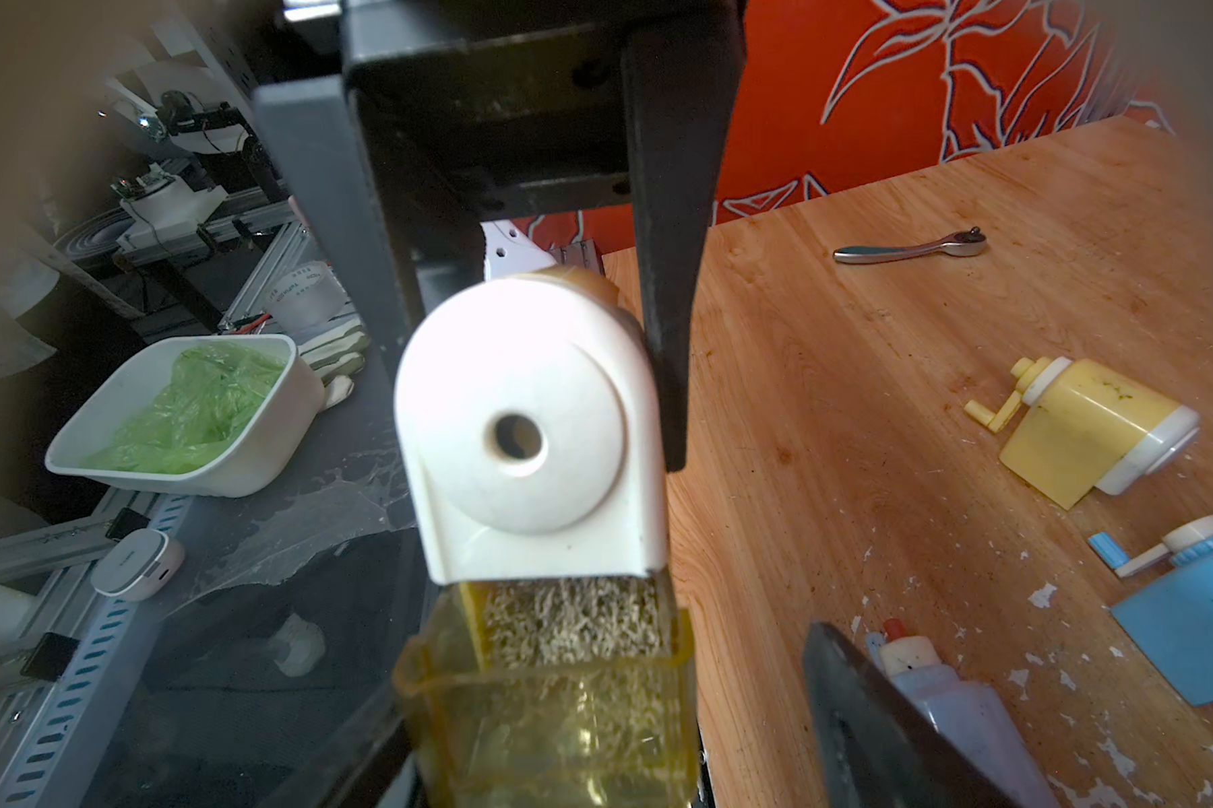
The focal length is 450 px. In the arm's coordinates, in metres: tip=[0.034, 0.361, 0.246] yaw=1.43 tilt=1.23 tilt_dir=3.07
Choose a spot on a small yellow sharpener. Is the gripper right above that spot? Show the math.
Small yellow sharpener: pixel (1099, 433)
Spot straight below the gripper: (632, 651)
Gap right in the image: about 0.260 m
Gap up in the image: about 0.147 m
Image right, in the arm's axes = (cos(yaw), sin(yaw)) = (cos(1.43), sin(1.43)) = (0.140, 0.990)
Image up, in the arm's axes = (-sin(yaw), cos(yaw)) = (-0.990, 0.140)
Move = gap right * image right + gap up * image up = 0.260 * (0.140, 0.990) + 0.147 * (-0.990, 0.140) = (-0.109, 0.278) m
Target = tip + move = (0.034, 0.361) + (-0.109, 0.278) = (-0.075, 0.639) m
Distance to move = sqrt((-0.109)^2 + 0.278^2) = 0.299 m
Lined up (within 0.02 m)? 0.299 >= 0.02, so no
